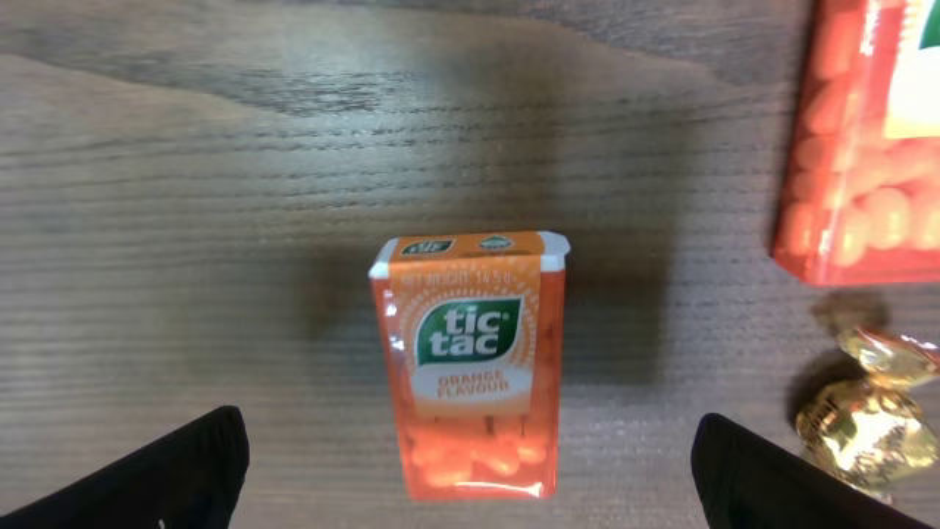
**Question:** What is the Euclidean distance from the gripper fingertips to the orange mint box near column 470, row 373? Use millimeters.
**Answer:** About 14 millimeters.

